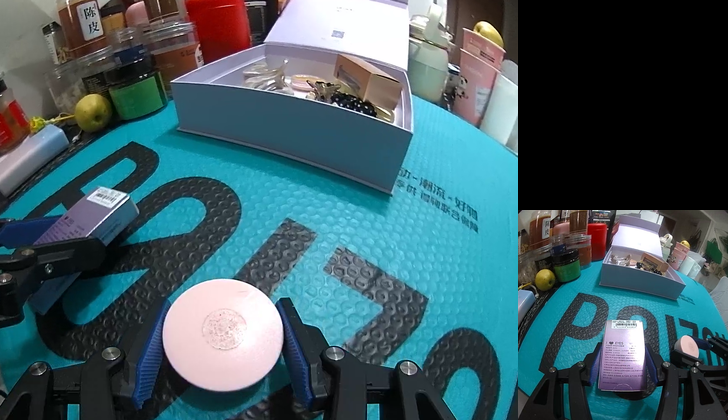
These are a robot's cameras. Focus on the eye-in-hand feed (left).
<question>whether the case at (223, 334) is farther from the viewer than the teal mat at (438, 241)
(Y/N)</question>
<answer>N.</answer>
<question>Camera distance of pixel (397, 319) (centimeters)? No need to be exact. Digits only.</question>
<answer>12</answer>
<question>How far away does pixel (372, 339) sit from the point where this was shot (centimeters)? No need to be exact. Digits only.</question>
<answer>12</answer>
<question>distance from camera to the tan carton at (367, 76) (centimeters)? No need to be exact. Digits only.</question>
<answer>23</answer>
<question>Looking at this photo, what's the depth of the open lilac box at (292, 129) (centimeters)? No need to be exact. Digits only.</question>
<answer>20</answer>
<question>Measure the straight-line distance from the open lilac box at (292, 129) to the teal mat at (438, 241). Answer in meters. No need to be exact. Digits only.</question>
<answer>0.15</answer>
